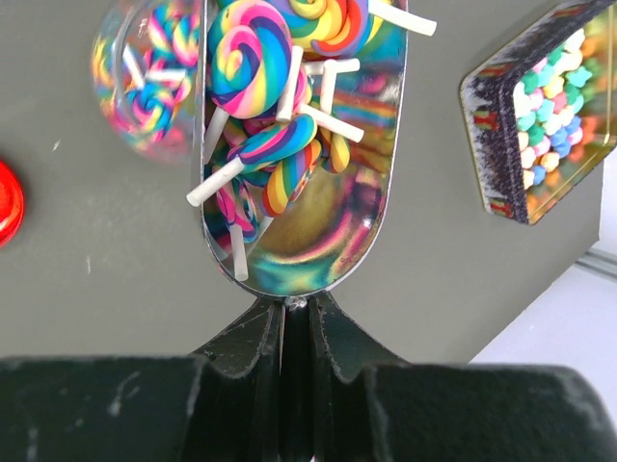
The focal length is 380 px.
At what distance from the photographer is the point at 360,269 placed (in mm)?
373

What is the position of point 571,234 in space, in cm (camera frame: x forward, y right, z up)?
(57.2, 40.2, 0.0)

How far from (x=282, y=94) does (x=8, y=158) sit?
189 millimetres

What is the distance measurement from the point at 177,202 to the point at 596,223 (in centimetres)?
65.2

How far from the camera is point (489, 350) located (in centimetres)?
56.8

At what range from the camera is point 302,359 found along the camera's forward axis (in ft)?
0.331

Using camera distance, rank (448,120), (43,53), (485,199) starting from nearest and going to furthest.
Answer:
(43,53) < (448,120) < (485,199)

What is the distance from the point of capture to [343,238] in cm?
13.0

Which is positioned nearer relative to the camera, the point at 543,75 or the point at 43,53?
the point at 43,53

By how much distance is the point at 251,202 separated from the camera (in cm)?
12.2

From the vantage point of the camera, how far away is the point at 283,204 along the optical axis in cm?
12.0

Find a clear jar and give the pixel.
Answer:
(145, 77)

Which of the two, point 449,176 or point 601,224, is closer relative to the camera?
point 449,176

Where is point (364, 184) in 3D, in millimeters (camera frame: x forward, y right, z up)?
(132, 20, 17)

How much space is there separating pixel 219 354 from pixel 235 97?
0.224 ft

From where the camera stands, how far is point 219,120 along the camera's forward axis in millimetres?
108

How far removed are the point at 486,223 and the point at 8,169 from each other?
454 mm

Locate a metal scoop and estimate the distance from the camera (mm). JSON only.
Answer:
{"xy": [308, 144], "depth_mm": 121}

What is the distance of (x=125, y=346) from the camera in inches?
10.98
